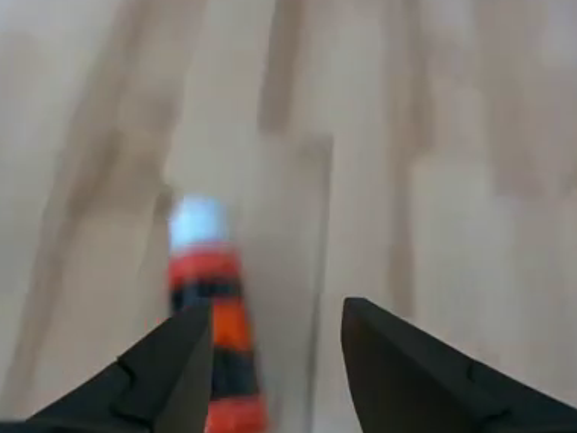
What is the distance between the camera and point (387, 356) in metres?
0.083

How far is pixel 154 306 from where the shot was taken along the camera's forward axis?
0.749 feet

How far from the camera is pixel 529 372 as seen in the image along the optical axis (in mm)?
237

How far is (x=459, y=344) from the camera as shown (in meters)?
0.240

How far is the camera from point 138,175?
0.264m

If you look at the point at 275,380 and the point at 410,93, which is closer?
the point at 275,380

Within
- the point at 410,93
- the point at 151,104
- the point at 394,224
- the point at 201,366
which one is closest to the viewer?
the point at 201,366

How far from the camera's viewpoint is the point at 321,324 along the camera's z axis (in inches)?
9.26

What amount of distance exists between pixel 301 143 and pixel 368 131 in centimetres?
4.2

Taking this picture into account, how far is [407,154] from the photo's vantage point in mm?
294

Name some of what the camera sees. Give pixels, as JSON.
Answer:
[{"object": "bottle", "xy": [230, 324]}]

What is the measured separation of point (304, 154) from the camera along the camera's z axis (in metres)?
0.285

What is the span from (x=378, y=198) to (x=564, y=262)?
100mm

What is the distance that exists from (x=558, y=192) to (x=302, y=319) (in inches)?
6.62

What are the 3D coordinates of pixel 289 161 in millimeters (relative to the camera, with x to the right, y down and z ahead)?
(0, -31, 281)

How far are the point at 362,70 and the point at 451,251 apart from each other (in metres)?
0.132

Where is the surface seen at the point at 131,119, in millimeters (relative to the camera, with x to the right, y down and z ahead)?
(-93, -57, 282)

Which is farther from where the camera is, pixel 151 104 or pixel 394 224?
pixel 151 104
